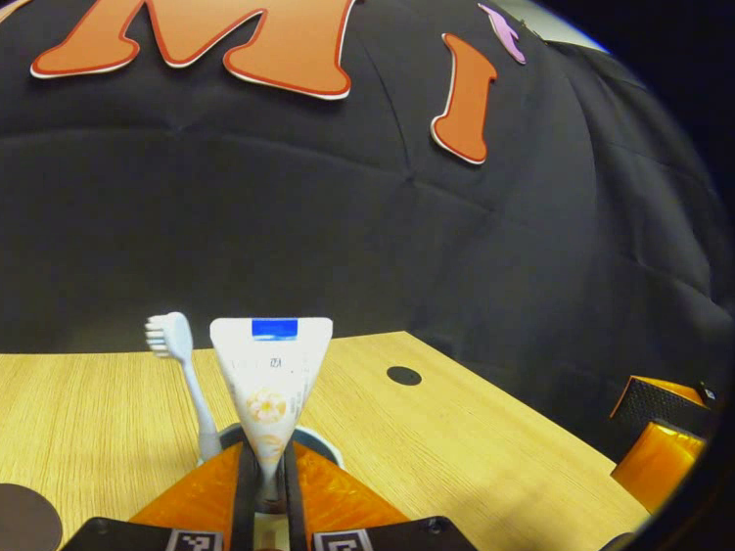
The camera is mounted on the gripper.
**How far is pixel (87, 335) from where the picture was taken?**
Approx. 29.1 centimetres

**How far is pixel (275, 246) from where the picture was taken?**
Approx. 40.4 centimetres

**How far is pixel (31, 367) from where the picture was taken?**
Approx. 22.1 centimetres

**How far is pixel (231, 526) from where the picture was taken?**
Approx. 5.5 centimetres

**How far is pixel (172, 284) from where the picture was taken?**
Approx. 34.1 centimetres

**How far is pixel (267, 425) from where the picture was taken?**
Approx. 10.2 centimetres

